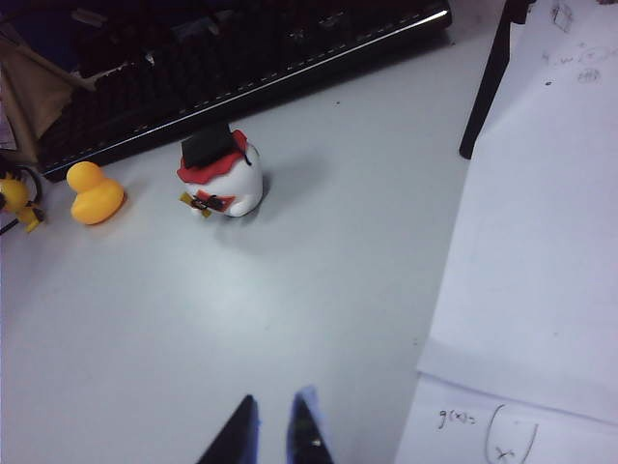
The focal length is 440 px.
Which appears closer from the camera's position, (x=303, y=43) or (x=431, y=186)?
(x=431, y=186)

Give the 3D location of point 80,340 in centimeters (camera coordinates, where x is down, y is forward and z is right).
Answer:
(7.2, 29.0, -15.4)

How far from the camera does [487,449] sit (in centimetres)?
15.9

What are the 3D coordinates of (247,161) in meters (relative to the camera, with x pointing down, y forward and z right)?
(-0.044, 0.283, -0.043)

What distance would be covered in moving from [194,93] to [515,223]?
0.32 m

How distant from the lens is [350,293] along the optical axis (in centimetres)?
23.1

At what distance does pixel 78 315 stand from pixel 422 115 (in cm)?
27.9

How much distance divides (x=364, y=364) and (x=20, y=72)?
20.23 inches

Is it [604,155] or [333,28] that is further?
[333,28]

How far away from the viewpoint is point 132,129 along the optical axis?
436 millimetres

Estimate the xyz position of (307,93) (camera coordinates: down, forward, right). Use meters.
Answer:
(-0.123, 0.396, -0.006)

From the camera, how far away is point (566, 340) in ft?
0.57

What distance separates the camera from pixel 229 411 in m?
0.21

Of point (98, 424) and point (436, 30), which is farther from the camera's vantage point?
point (436, 30)

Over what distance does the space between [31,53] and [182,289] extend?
15.00 inches

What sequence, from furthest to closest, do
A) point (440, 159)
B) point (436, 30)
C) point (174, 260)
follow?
point (436, 30) > point (174, 260) > point (440, 159)

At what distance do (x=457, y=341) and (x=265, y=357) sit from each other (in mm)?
95

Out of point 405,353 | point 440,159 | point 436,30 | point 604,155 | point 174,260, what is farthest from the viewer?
point 436,30

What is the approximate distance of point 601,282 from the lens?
185 mm

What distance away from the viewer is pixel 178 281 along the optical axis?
0.29 metres

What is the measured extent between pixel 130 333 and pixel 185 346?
0.05m

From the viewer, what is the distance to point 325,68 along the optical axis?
0.37 metres

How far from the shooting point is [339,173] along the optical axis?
0.995 ft
